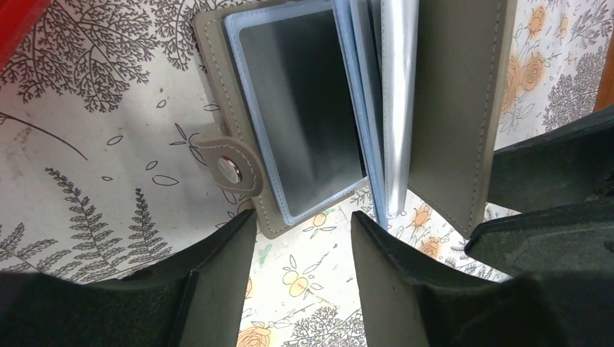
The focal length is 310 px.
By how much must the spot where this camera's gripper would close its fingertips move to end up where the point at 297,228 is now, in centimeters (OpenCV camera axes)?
(-0.4, 0.9, 1.8)

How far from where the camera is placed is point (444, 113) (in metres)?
0.105

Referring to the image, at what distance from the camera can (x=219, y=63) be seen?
0.119m

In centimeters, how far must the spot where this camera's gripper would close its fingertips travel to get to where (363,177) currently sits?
4.0

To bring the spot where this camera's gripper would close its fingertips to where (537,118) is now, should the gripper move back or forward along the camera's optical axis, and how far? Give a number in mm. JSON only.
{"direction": "forward", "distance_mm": 126}

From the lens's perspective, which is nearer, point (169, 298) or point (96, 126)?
point (169, 298)

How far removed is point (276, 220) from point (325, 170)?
3.4 centimetres

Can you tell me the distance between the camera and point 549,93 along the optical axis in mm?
274

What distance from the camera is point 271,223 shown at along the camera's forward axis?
0.149 m

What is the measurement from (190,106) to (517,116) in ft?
0.846

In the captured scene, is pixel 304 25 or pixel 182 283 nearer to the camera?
pixel 182 283

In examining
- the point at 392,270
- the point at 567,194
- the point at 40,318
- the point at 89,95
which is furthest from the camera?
the point at 567,194

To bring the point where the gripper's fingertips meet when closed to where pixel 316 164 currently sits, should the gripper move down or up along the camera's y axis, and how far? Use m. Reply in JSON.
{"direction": "up", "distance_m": 0.025}

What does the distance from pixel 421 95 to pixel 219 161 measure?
7.8 centimetres

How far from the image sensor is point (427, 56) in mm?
105

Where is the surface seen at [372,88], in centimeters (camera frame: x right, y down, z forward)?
(2.1, -2.9, 10.3)

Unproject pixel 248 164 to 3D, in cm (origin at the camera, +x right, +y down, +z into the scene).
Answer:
(-2.1, -0.4, 10.9)

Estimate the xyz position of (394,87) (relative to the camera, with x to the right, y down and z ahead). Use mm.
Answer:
(27, -28, 98)

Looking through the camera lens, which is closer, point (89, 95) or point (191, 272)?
point (191, 272)

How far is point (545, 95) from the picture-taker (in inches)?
10.70

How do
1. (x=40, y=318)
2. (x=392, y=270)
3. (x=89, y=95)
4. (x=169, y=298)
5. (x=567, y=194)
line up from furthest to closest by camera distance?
(x=567, y=194) > (x=89, y=95) > (x=392, y=270) > (x=169, y=298) > (x=40, y=318)

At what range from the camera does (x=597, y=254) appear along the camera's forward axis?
0.295 feet

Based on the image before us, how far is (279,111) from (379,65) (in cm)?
4.7

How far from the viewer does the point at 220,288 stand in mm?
91

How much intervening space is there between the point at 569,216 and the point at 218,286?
0.340 feet

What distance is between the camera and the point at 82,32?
10.1 centimetres

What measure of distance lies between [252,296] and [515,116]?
24.7 centimetres
